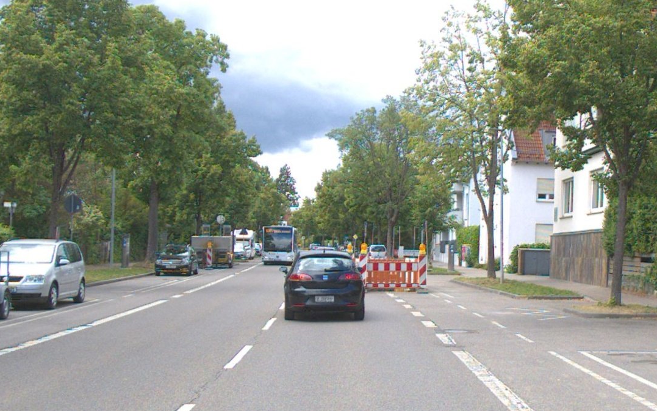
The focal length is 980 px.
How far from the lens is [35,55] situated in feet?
108

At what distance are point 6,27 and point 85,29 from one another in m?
3.04

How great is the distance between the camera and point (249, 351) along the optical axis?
14.9 metres

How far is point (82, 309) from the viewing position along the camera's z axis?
2462 centimetres

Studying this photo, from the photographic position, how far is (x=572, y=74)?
70.8ft

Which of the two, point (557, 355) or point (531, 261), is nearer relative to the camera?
point (557, 355)

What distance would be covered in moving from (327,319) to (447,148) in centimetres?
2053

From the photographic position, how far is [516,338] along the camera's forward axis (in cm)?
1713

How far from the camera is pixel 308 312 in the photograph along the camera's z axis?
66.6 feet

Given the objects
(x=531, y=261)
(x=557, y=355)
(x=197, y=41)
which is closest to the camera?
(x=557, y=355)

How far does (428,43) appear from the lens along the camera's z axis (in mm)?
42557

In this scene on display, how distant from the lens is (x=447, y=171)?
138 ft

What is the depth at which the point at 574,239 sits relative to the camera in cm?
4088

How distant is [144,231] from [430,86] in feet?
110

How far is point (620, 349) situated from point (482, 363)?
320 centimetres

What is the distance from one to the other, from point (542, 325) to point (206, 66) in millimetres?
43770

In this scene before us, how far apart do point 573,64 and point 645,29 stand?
1829mm

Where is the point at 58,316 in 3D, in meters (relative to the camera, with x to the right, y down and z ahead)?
(-5.95, 2.35, 22.27)

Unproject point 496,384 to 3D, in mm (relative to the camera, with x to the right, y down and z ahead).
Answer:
(1934, 1970, 11207)

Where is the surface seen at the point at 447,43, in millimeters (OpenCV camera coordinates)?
(5054, -6530, 41868)

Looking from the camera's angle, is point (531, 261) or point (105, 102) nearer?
point (105, 102)

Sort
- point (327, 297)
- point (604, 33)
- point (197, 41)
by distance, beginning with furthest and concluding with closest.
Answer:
point (197, 41) > point (604, 33) > point (327, 297)
